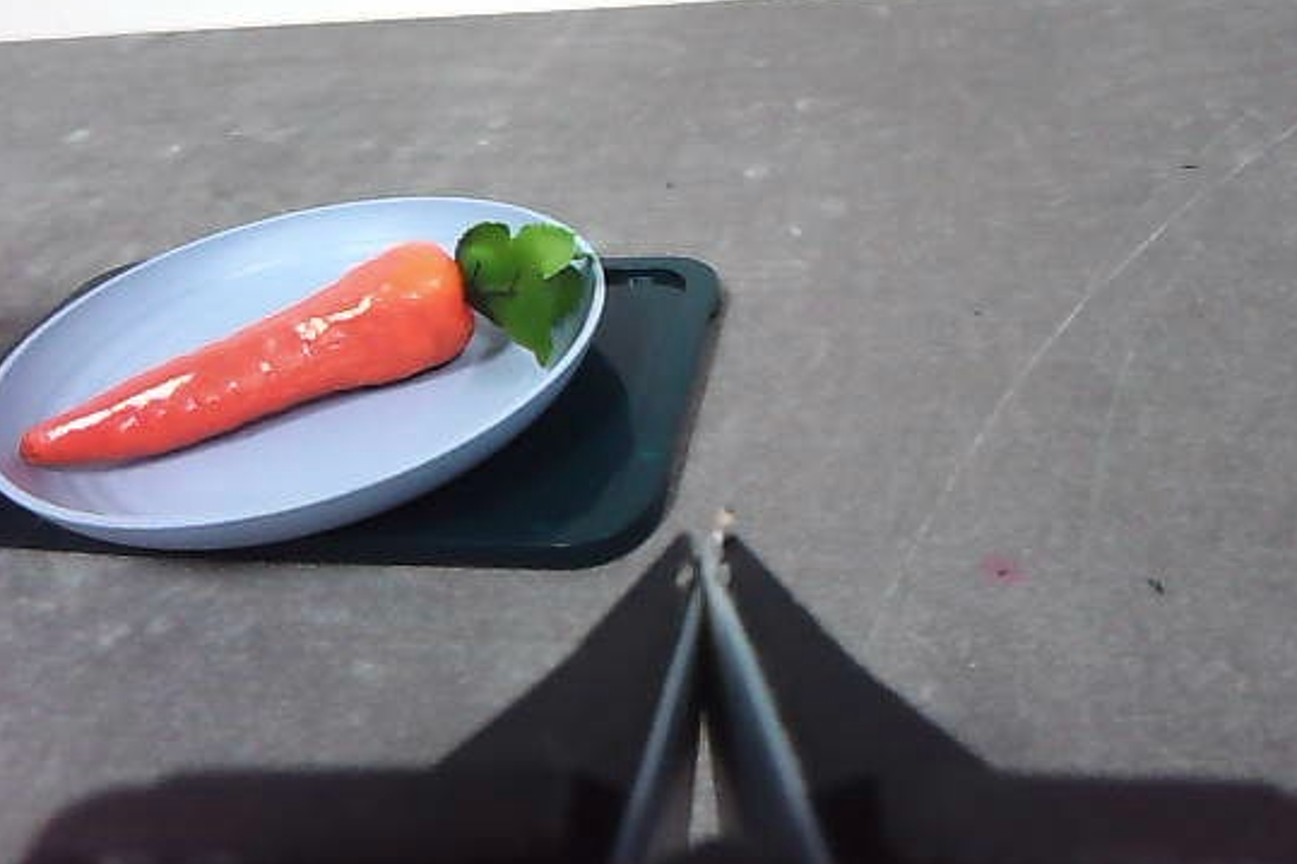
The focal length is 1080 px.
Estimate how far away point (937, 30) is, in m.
0.633
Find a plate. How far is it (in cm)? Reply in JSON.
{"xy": [330, 463], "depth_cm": 33.4}
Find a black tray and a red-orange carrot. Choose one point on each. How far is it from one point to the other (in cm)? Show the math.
Black tray: pixel (576, 489), depth ≈ 31.6 cm
Red-orange carrot: pixel (393, 318), depth ≈ 34.7 cm
Gap in the image plane ≈ 8.0 cm
Depth gap = 34.7 − 31.6 = 3.1 cm
Straight-line distance = √(gap in the image plane² + depth gap²) = √(8.0² + 3.1²) = 8.6 cm
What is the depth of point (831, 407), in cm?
34.5
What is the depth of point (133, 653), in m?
0.289
